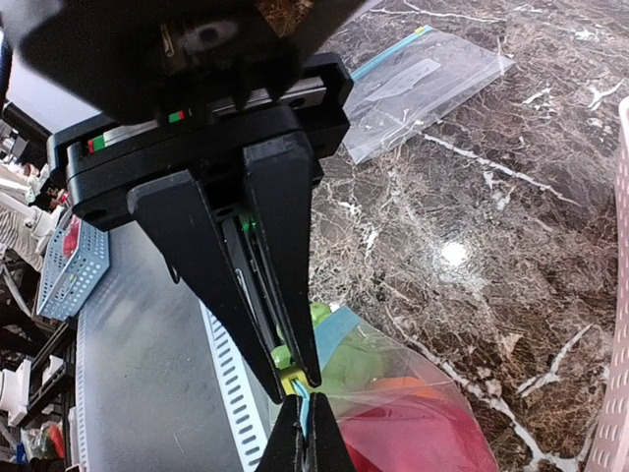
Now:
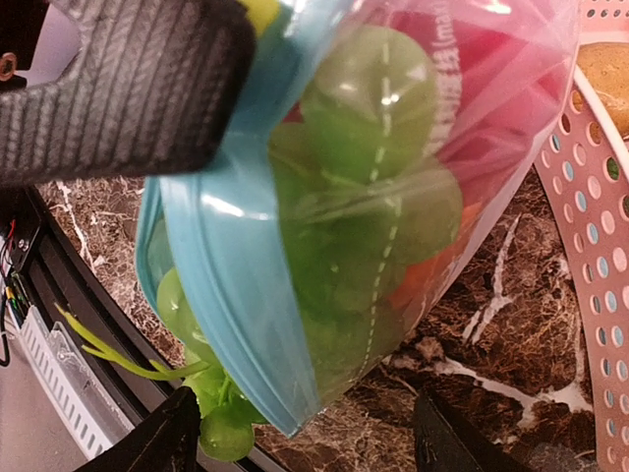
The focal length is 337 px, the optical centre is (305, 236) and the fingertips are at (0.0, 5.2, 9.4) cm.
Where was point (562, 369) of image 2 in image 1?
[571, 445]
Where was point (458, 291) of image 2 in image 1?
[528, 358]
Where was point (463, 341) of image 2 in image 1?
[516, 392]
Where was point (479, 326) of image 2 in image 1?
[530, 387]
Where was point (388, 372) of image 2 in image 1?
[462, 391]
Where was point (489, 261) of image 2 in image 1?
[557, 347]
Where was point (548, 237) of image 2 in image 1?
[605, 348]
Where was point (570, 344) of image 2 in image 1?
[585, 430]
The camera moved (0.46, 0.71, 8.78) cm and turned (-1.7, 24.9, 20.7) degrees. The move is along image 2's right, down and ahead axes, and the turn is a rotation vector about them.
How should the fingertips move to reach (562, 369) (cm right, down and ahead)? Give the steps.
Match in image 1: (571, 445)
Lens distortion: too large to triangulate
Estimated depth ≈ 12.5 cm
Right of the camera ≈ 12.8 cm
Down from the camera ≈ 6.6 cm
Offset = (right, down, depth) − fingertips = (12.8, 6.6, 12.5) − (0.0, 5.2, 9.4) = (12.8, 1.4, 3.1) cm
Between the fingers? no
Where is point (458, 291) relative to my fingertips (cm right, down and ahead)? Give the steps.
Match in image 1: (528, 358)
Lens distortion: too large to triangulate
Estimated depth ≈ 15.4 cm
Right of the camera ≈ 7.6 cm
Down from the camera ≈ 2.7 cm
Offset = (right, down, depth) − fingertips = (7.6, 2.7, 15.4) − (0.0, 5.2, 9.4) = (7.6, -2.5, 6.0) cm
Between the fingers? no
